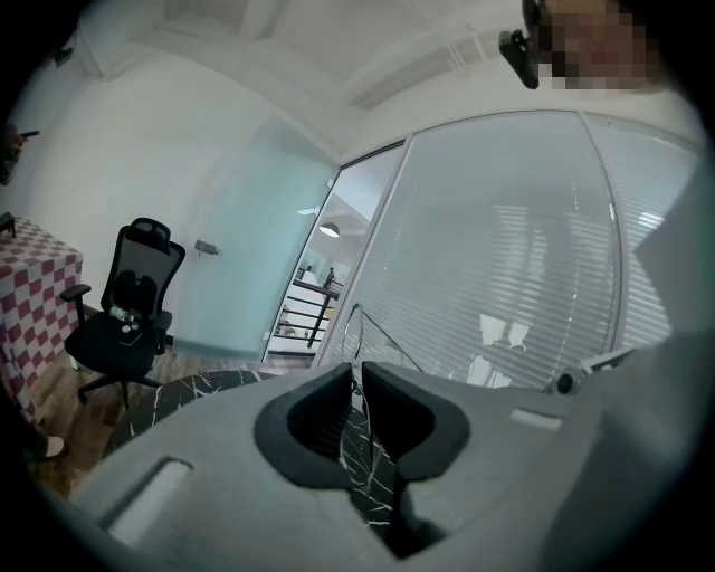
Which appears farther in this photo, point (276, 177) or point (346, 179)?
point (346, 179)

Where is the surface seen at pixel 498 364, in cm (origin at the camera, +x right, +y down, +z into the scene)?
(44.6, 25.8, 40.5)

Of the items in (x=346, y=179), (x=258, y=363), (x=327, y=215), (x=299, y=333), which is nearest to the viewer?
(x=258, y=363)

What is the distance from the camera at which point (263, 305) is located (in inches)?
61.65

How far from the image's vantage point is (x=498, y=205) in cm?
52.6

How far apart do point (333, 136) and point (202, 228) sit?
1.625m

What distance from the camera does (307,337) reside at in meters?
2.357

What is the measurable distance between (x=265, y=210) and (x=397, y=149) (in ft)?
4.122

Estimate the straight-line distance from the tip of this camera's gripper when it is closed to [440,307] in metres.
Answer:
0.582

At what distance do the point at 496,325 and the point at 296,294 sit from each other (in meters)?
2.062

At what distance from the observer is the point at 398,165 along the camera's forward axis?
38.83 inches

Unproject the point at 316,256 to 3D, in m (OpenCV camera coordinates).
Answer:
(-0.634, -0.420, 2.651)

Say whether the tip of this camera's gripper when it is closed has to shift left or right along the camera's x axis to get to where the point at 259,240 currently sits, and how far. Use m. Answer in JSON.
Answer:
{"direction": "left", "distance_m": 0.886}

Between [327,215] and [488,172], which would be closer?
[488,172]

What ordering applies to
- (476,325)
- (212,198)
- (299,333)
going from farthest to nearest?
(299,333) > (212,198) > (476,325)

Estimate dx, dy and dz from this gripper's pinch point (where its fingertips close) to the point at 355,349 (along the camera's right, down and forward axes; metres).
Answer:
(-0.010, 0.276, 0.690)

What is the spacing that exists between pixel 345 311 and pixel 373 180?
1.611 meters

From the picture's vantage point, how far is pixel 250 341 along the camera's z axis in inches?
61.26

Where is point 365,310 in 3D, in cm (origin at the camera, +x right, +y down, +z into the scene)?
(4.8, 13.8, 84.0)

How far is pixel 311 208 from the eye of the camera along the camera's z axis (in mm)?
1643

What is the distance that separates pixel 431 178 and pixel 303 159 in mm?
1314

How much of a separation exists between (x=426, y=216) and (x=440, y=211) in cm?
7.4

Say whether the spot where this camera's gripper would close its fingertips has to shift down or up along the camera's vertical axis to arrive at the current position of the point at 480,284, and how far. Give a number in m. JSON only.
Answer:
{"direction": "up", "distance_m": 0.047}

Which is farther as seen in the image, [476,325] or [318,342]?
[318,342]

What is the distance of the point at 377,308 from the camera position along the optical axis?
31.29 inches

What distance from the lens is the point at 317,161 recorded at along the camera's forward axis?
1.528 meters

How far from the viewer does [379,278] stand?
2.763 ft
